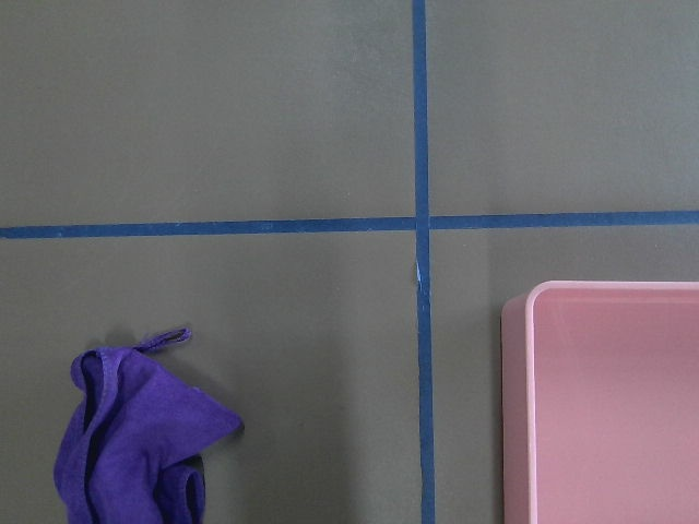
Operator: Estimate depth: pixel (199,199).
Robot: Close to 16 inches.
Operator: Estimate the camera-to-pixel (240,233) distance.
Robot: Close to 16 inches.
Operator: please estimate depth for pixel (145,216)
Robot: Its depth is about 16 inches.
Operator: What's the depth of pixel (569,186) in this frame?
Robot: About 15 inches.
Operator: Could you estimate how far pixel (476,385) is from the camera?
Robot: 15 inches or so.
